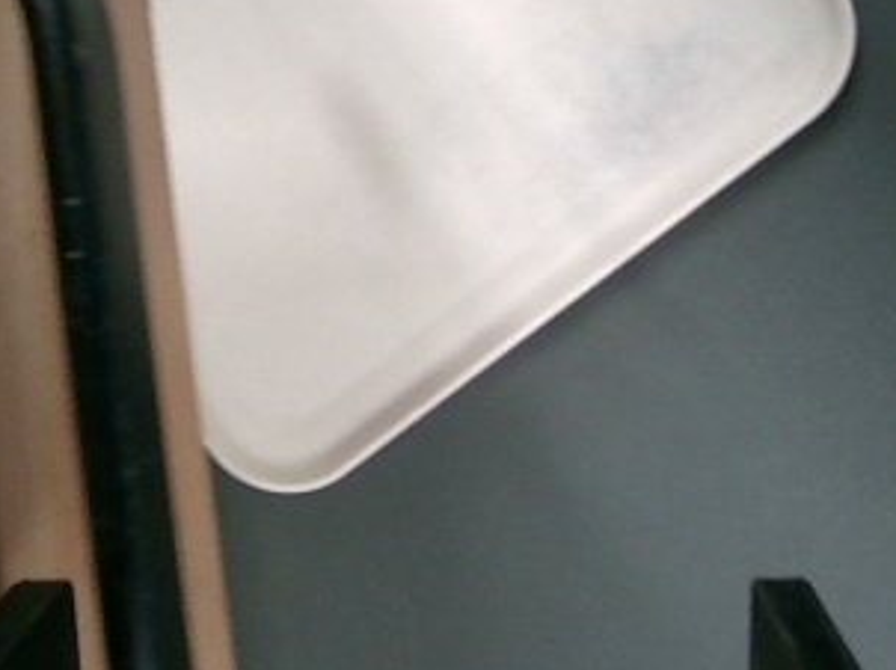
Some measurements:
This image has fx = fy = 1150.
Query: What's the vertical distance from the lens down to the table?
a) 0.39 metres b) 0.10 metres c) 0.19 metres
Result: a
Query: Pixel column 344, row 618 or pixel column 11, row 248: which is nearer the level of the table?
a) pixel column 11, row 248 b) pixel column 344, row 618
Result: b
